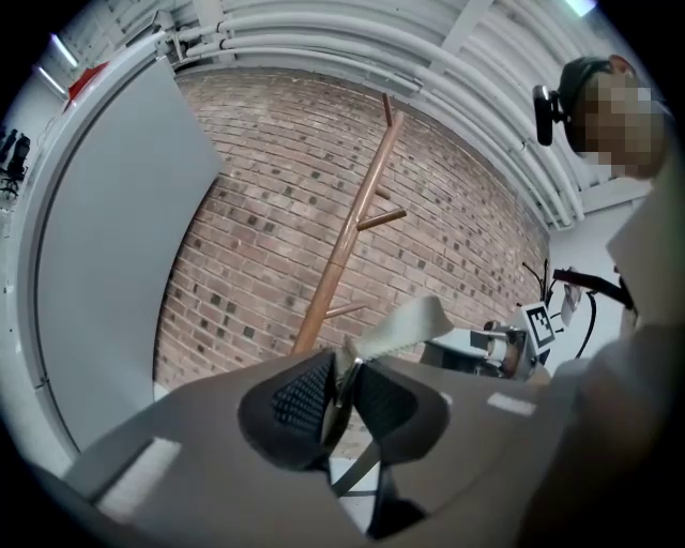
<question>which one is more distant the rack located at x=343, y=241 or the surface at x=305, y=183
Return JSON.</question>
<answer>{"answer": "surface at x=305, y=183"}</answer>
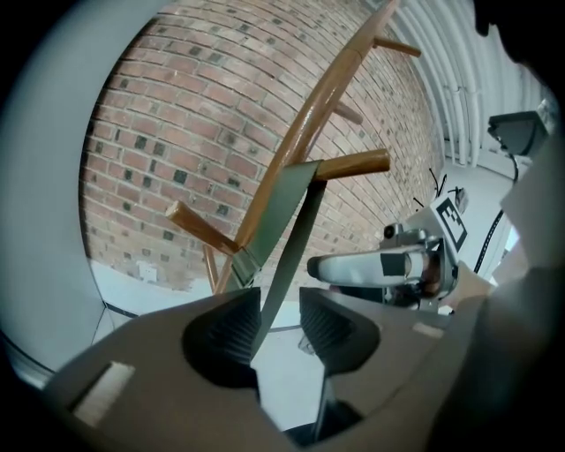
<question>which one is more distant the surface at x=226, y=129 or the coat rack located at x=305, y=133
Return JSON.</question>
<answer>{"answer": "surface at x=226, y=129"}</answer>
